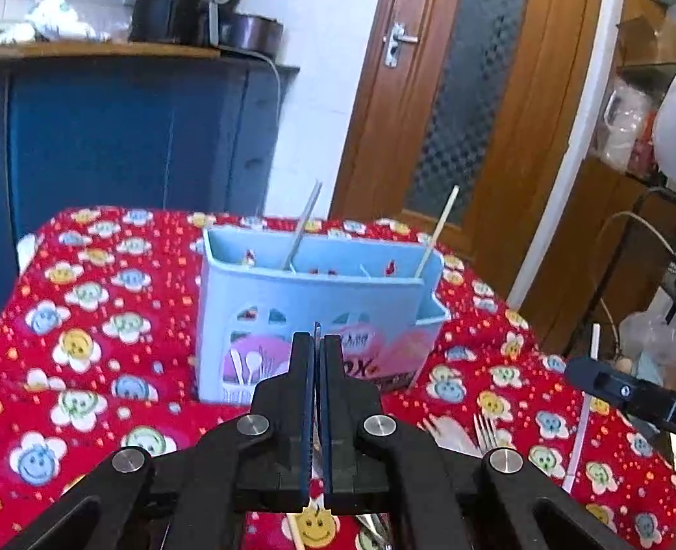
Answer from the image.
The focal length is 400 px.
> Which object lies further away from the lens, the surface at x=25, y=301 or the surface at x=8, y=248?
the surface at x=8, y=248
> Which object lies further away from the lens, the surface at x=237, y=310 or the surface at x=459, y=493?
the surface at x=237, y=310
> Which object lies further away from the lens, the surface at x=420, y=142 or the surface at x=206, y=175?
the surface at x=420, y=142
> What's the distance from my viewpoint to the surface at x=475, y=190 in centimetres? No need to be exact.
approx. 152 centimetres
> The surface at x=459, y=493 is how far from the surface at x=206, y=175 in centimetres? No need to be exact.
approx. 119 centimetres
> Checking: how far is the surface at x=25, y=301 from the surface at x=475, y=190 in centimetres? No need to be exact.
approx. 154 centimetres
